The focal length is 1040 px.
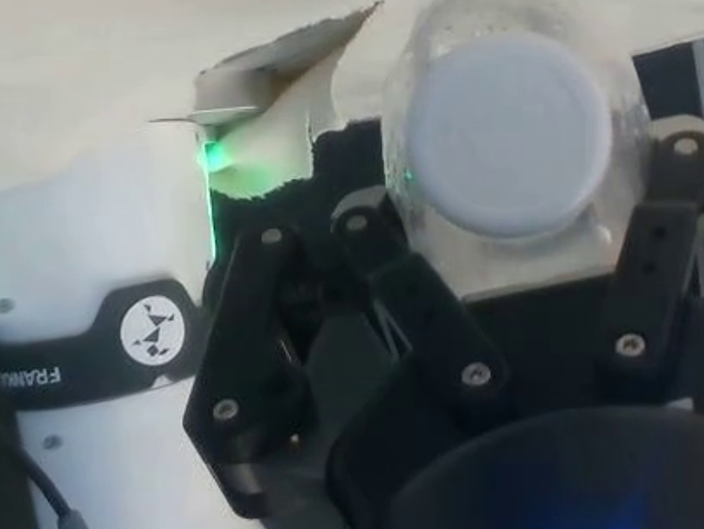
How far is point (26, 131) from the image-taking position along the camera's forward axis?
49.1 cm

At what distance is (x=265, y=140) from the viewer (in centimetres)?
60.0

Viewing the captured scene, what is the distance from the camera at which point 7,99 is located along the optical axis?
46.6 centimetres

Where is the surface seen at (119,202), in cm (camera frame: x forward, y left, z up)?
(55.2, 12.1, 3.2)

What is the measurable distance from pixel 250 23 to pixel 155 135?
0.156 m

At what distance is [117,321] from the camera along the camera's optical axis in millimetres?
552

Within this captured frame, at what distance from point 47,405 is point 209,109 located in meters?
0.178

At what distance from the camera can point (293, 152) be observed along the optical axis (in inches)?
23.35

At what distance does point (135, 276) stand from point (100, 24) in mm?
196

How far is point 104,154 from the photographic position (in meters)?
0.541

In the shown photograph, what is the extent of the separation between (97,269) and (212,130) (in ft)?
0.426

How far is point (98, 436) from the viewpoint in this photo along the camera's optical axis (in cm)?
56.0

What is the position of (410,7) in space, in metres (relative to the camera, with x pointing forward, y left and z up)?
(0.453, -0.025, 0.111)

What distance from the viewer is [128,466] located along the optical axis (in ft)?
1.845

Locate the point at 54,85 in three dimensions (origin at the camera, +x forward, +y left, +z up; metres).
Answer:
(0.463, 0.129, 0.078)

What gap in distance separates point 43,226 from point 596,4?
0.305m

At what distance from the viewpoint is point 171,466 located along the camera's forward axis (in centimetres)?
56.7
